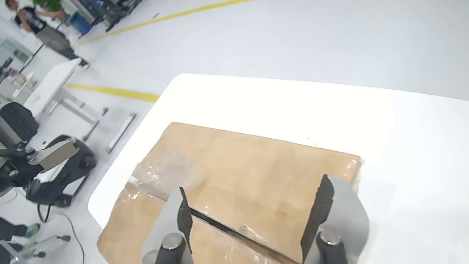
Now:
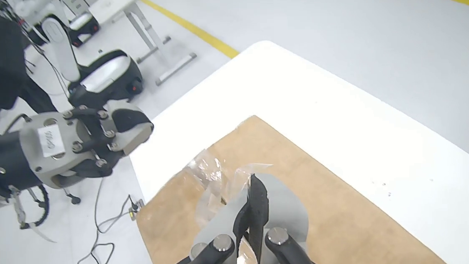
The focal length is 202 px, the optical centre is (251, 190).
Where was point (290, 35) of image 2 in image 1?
[212, 67]
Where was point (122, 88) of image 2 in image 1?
[75, 168]
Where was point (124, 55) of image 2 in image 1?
[68, 138]
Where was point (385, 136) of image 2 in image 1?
[296, 103]
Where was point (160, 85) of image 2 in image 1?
[112, 152]
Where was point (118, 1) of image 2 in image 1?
[46, 92]
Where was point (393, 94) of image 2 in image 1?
[313, 80]
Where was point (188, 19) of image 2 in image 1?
[118, 87]
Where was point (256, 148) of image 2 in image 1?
[179, 144]
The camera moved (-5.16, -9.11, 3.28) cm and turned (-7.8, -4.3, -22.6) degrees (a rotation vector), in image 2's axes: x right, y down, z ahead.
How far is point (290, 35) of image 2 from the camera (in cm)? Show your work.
Match in image 1: (212, 67)
Lens distortion: too large to triangulate
Depth by eye ~ 158.2 cm
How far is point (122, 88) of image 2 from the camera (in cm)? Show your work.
Match in image 1: (75, 168)
Lens distortion: too large to triangulate
Depth by eye ~ 180.2 cm
